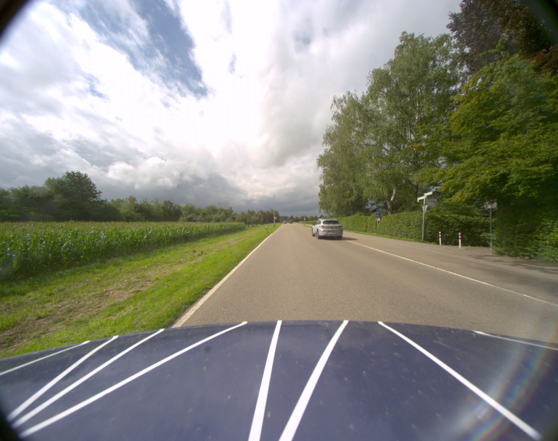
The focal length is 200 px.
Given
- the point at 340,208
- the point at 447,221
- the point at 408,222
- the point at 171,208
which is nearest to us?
the point at 447,221

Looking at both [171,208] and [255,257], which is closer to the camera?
[255,257]

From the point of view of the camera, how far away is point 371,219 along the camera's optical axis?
23.7m

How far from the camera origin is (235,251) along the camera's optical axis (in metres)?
11.2

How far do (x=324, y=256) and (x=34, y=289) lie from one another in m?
9.78

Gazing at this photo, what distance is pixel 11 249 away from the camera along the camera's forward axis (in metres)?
6.18

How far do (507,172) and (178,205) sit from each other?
85762 mm

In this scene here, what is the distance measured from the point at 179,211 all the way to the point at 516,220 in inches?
3328

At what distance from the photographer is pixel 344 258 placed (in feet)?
27.7

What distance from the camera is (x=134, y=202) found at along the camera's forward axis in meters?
61.8

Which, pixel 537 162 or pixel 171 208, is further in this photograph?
pixel 171 208

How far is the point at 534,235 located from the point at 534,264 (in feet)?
3.82

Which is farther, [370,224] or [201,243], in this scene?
[370,224]

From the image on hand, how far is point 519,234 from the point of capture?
8.44 metres

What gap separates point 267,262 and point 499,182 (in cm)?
996

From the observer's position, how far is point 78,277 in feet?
22.7

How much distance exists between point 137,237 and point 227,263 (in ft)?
24.7

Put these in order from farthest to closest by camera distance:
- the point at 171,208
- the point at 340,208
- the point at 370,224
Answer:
1. the point at 171,208
2. the point at 340,208
3. the point at 370,224

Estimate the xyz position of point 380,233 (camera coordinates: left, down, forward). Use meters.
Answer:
(-10.96, 1.16, 21.36)

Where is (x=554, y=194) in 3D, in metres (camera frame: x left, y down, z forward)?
(-9.69, -1.01, 6.92)

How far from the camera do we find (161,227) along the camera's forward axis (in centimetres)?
1665

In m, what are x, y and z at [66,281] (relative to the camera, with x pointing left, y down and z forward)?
(6.99, 1.93, 6.41)

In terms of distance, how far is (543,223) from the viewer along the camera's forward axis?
297 inches
